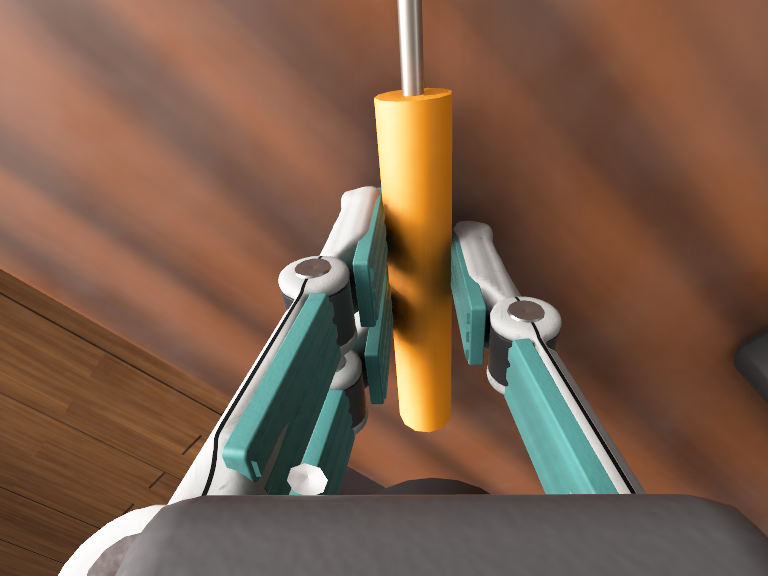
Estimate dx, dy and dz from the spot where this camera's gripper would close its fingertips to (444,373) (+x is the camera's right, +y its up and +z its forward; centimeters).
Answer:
(1.0, -3.3, 2.1)

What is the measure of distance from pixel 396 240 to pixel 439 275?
0.055 ft

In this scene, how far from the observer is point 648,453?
20.5cm

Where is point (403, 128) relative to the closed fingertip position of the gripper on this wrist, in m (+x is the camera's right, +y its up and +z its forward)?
(-0.006, 0.036, -0.024)

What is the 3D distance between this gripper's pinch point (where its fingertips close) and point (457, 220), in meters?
0.029

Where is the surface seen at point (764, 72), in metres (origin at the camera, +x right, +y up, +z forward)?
(0.104, 0.059, 0.121)

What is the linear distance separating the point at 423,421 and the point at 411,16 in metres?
0.127

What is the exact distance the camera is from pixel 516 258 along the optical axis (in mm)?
155

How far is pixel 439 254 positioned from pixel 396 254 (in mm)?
12

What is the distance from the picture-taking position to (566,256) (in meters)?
0.154

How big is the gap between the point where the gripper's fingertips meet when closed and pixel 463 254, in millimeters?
16

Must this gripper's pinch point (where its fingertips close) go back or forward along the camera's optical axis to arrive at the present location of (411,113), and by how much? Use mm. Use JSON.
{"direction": "back", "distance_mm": 26}

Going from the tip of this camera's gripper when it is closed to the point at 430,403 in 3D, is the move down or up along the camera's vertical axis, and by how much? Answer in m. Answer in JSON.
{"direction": "down", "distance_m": 0.044}

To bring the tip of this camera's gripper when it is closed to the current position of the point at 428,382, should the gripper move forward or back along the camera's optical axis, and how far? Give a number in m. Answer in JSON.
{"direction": "forward", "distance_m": 0.020}

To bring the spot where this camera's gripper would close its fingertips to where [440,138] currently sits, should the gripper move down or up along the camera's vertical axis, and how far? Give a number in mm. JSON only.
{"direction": "up", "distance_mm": 34}

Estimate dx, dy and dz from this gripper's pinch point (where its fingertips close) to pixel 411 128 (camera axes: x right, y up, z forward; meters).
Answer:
(-0.004, 0.035, -0.024)

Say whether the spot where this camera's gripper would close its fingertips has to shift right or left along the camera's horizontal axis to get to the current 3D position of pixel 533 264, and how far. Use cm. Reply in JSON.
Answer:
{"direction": "right", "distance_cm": 4.2}

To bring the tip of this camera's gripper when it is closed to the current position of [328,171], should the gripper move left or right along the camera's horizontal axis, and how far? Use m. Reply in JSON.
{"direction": "left", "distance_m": 0.028}

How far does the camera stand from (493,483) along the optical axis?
0.223 meters

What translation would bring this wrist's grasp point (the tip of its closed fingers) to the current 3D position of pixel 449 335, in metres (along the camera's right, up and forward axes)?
(0.011, -0.019, 0.015)
